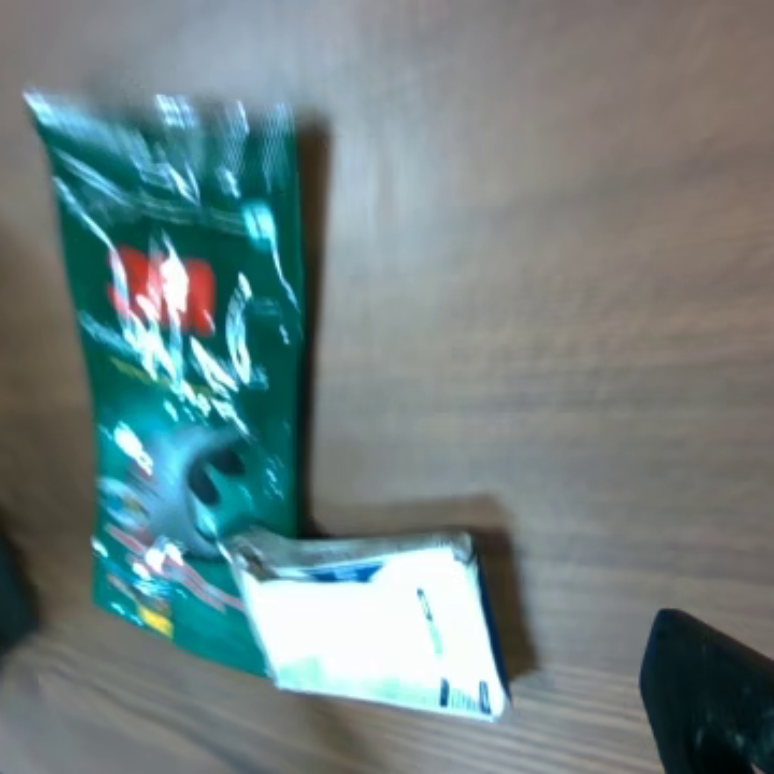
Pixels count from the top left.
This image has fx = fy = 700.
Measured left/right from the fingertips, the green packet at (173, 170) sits 5.7 centimeters to the left.
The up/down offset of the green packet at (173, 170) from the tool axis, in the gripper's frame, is 3.2 centimeters up.
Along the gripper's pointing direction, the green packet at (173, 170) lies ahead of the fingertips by 22.8 centimeters.
